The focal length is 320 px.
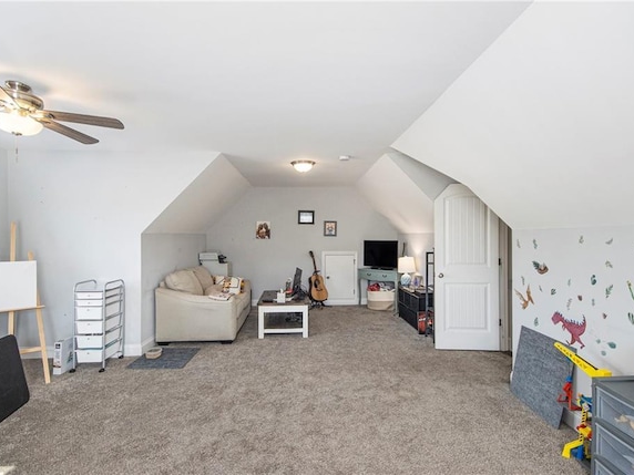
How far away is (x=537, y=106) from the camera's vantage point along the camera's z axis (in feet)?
5.69

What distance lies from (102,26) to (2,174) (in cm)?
328

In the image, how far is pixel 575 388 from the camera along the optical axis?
93.1 inches

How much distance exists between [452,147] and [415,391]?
214 cm

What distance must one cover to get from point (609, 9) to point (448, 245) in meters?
2.97

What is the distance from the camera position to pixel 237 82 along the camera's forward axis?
2.07m

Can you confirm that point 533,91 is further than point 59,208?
No

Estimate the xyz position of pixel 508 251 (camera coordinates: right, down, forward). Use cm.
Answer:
(235, 18, 404)

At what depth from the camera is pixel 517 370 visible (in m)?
2.86

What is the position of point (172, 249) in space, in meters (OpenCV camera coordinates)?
(-2.10, 0.18, 4.67)

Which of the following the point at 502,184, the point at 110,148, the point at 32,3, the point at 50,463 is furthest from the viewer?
the point at 110,148

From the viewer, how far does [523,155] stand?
2.12 meters

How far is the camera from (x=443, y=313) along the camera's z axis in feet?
13.1

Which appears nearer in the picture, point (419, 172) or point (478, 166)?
point (478, 166)

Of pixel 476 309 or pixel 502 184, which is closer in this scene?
pixel 502 184

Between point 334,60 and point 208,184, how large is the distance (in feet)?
9.58

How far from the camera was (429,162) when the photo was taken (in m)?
3.19

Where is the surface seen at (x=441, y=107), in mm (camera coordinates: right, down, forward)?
(904, -942, 2374)

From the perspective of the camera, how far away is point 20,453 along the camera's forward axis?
2.06 m

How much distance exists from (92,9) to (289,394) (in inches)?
113

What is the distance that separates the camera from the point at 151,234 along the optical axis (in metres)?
4.05

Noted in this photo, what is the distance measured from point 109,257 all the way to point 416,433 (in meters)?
3.66

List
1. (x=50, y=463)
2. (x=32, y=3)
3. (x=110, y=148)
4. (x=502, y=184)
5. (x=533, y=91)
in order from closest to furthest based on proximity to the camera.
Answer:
(x=32, y=3) → (x=533, y=91) → (x=50, y=463) → (x=502, y=184) → (x=110, y=148)
